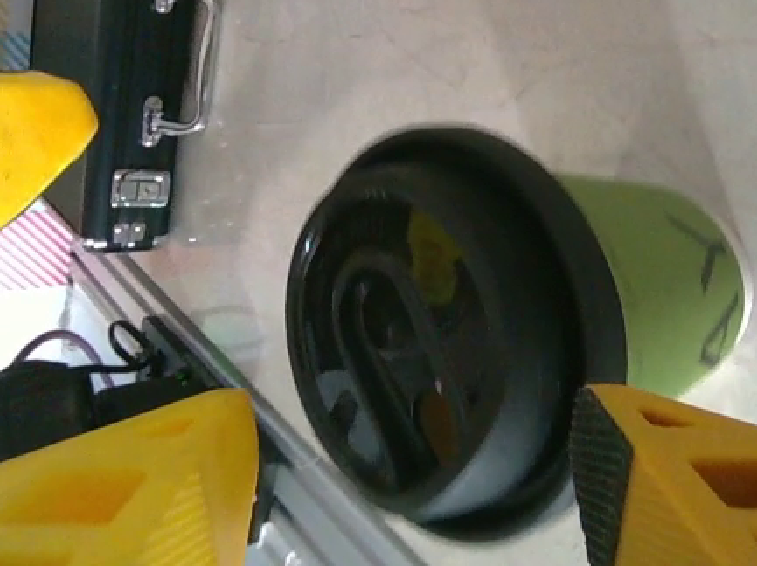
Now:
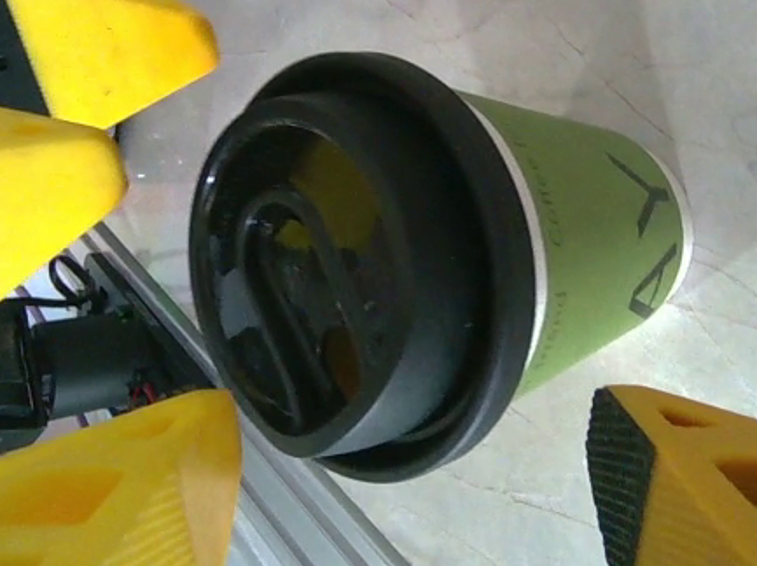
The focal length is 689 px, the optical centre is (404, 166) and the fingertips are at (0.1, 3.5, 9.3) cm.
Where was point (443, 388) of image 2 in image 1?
[536, 450]
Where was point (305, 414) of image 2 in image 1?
[400, 475]
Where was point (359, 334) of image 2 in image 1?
[452, 396]
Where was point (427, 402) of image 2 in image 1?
[521, 465]
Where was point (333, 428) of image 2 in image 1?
[427, 489]
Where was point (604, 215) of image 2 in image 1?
[669, 274]
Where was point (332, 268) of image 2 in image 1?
[424, 331]
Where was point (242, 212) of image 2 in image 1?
[337, 278]
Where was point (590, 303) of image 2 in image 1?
[664, 359]
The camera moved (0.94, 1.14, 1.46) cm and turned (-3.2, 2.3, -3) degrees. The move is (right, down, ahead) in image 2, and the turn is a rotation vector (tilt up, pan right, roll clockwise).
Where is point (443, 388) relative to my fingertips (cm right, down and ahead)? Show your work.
Same point in image 1: (536, 450)
Lens distortion: small
Corrected for the turn = (536, 450) rotated by (3.2, -2.3, 3) degrees = (491, 410)
Shift in x = 491 - 443 = 48 px
Pixels from centre = 491 - 404 = 87 px
Depth = (focal length * move right - pixels from centre * move ahead) / shift = (689 * 0.94 - 87 * 1.46) / 48 = (647.66 - 127.02) / 48 = 520.64 / 48 = 10.8 cm
Right of the camera = (x - centre x) * depth / focal length = (443 - 404) * 10.8 / 689 = 0.6 cm
Down from the camera = (y - centre y) * depth / focal length = (388 - 166) * 10.8 / 689 = 3.5 cm
From the fingertips = (right, down, depth) - fingertips = (0.6, 3.5, 10.8) - (0.1, 3.5, 9.3) = (0.5, 0.0, 1.5) cm
Between the fingers? maybe
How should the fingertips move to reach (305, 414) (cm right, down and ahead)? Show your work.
Same point in image 1: (400, 475)
Lens distortion: small
Corrected for the turn = (400, 475) rotated by (3.2, -2.3, 3) degrees = (358, 429)
Shift in x = 358 - 305 = 53 px
Pixels from centre = 358 - 404 = -46 px
Depth = (focal length * move right - pixels from centre * move ahead) / shift = (689 * 0.94 - (-46) * 1.46) / 53 = (647.66 - (-67.16)) / 53 = 714.82 / 53 = 13.5 cm
Right of the camera = (x - centre x) * depth / focal length = (305 - 404) * 13.5 / 689 = -1.9 cm
Down from the camera = (y - centre y) * depth / focal length = (414 - 166) * 13.5 / 689 = 4.9 cm
From the fingertips = (right, down, depth) - fingertips = (-1.9, 4.9, 13.5) - (0.1, 3.5, 9.3) = (-2.0, 1.4, 4.2) cm
Between the fingers? no
